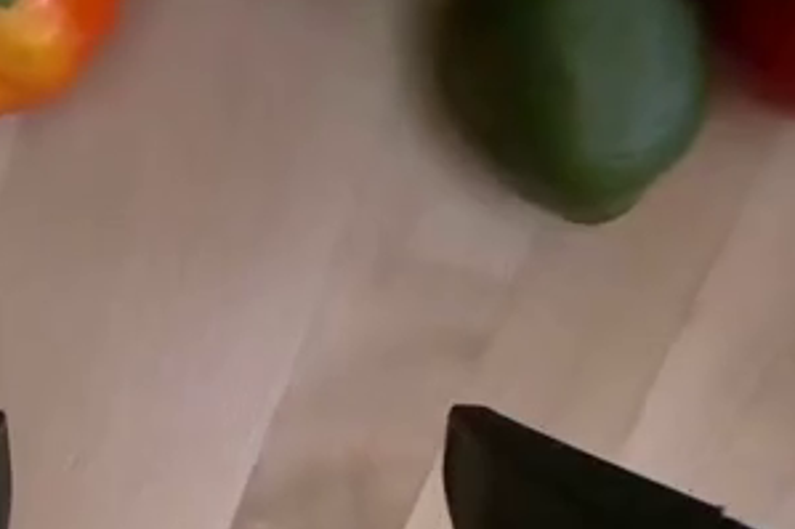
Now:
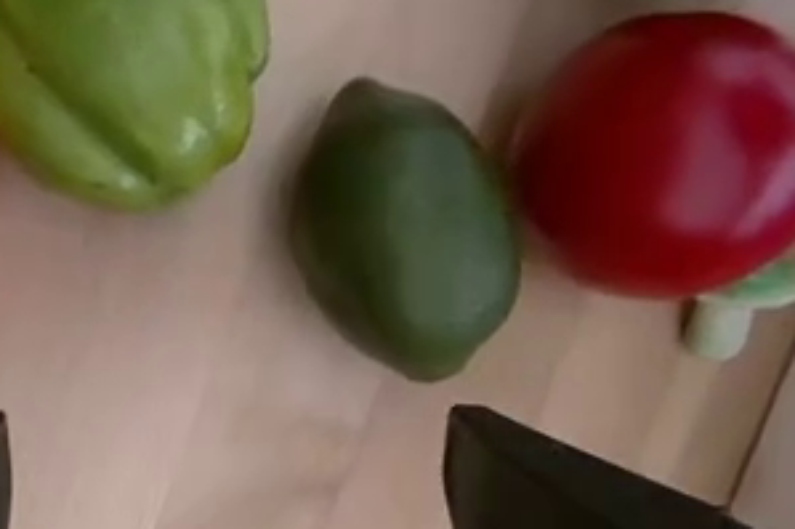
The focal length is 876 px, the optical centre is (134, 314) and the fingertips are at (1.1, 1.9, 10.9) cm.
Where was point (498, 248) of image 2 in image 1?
[682, 70]
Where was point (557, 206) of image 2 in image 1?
[757, 17]
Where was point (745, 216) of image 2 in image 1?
out of view
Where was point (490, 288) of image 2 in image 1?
[670, 116]
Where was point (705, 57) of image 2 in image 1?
out of view
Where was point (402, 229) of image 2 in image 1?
[571, 51]
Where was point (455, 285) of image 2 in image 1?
[630, 113]
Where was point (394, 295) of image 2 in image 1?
[558, 126]
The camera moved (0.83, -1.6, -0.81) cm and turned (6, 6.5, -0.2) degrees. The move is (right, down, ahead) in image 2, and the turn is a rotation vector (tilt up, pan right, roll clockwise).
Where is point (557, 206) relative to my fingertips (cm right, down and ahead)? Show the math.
In image 1: (757, 17)
Lens distortion: small
With the camera's turn undone = (757, 17) rotated by (-6, -6.5, 0.2) degrees = (604, 134)
Parallax in y = 134 - 206 = -72 px
Pixels from centre = 134 - 314 = -180 px
Depth = (focal length * move down - pixels from centre * move ahead) / parallax = (876 * (-1.6) - (-180) * (-0.81)) / (-72) = (-1401.6 - 145.8) / (-72) = -1547.4 / (-72) = 21.5 cm
Right of the camera = (x - centre x) * depth / focal length = (557 - 134) * 21.5 / 876 = 10.4 cm
Down from the camera = (y - centre y) * depth / focal length = (206 - 314) * 21.5 / 876 = -2.7 cm
Offset = (right, down, depth) - fingertips = (10.4, -2.7, 21.5) - (1.1, 1.9, 10.9) = (9.3, -4.6, 10.6) cm
Between the fingers? no
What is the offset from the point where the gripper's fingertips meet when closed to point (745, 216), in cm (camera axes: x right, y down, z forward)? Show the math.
In image 1: out of view, so can't triangulate
Depth: about 19.6 cm
Right of the camera: about 13.9 cm
Down from the camera: about -2.2 cm
Offset = (right, down, depth) - fingertips = (13.9, -2.2, 19.6) - (1.1, 1.9, 10.9) = (12.8, -4.1, 8.7) cm
Between the fingers? no
